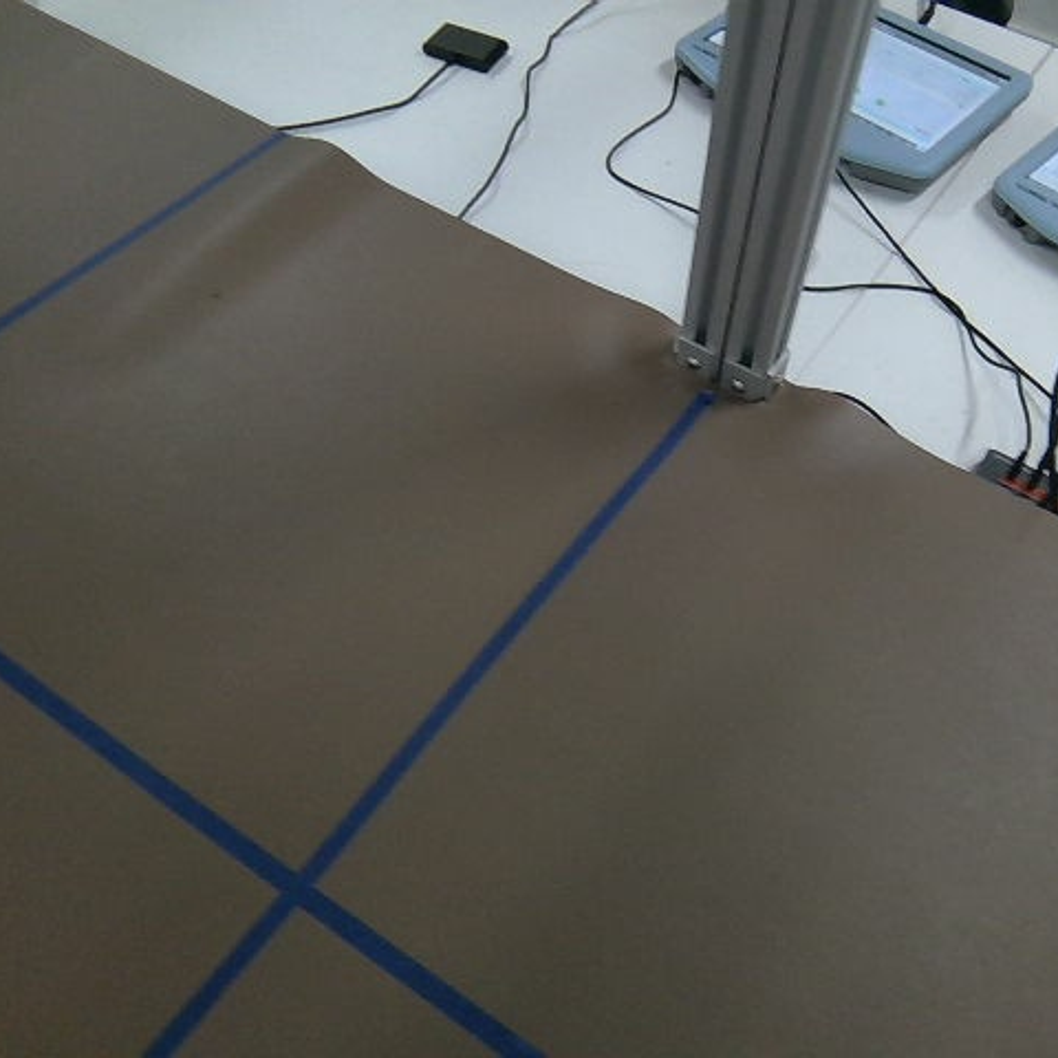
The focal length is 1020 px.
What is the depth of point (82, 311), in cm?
62.2
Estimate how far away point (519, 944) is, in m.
0.447
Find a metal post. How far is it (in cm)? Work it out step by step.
Pixel: (763, 199)
Endpoints: (704, 184), (824, 202)
Apparent size = √((824 - 704)² + (202 - 184)²) = 121 px
Physical size ≈ 6.1 cm
Depth = focal length × physical size / apparent size = 1020 × 6.1 / 121 = 51.4 cm
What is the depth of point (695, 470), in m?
0.589
